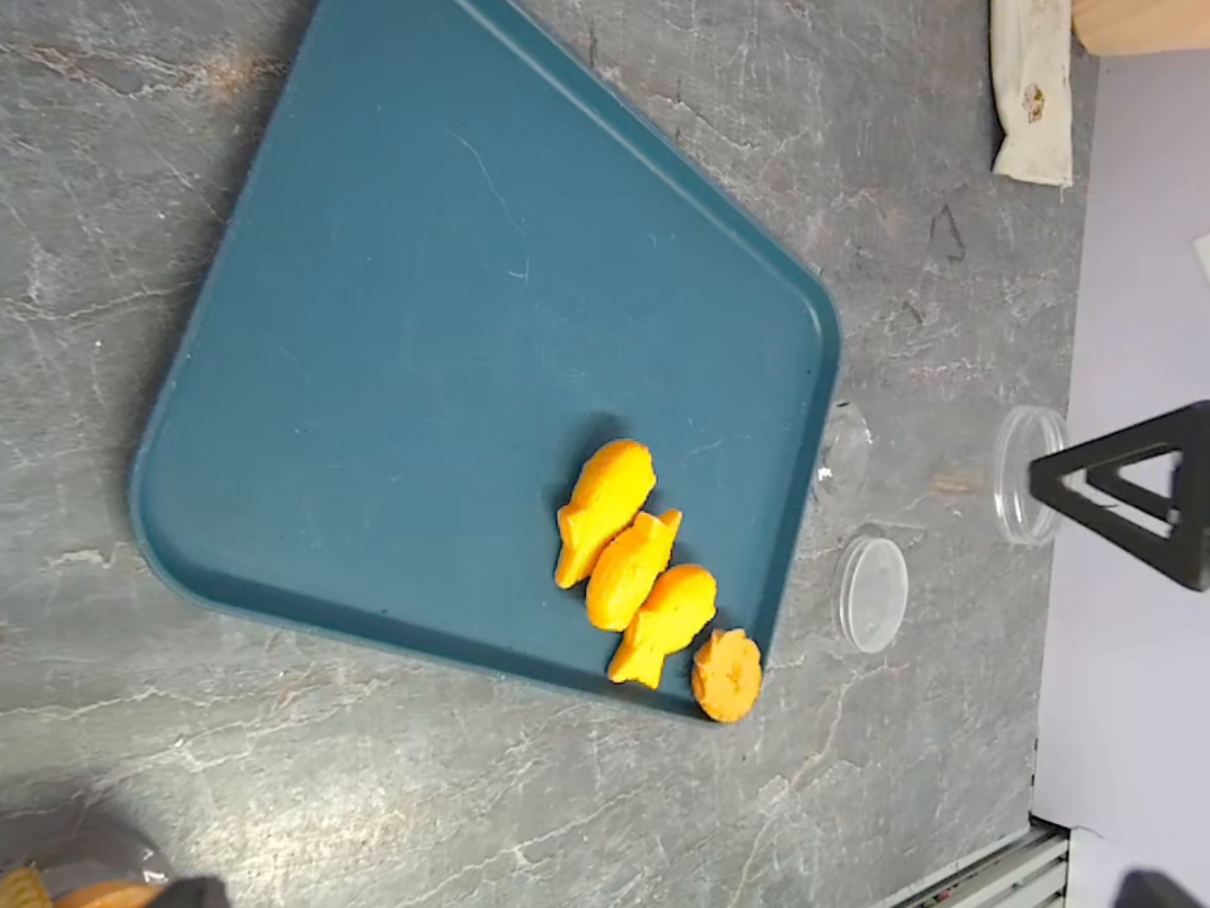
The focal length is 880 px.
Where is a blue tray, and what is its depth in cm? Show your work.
Position in the image: (493, 291)
Edge pixels: (431, 656), (570, 54)
Apparent span = sqrt((570 - 431)^2 + (656 - 54)^2) = 618 px
True span: about 22.0 cm
Depth = focal length * true span / apparent span = 880 * 22.0 / 618 = 31.3 cm
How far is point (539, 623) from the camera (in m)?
0.355
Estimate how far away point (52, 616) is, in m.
0.242
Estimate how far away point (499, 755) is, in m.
0.348
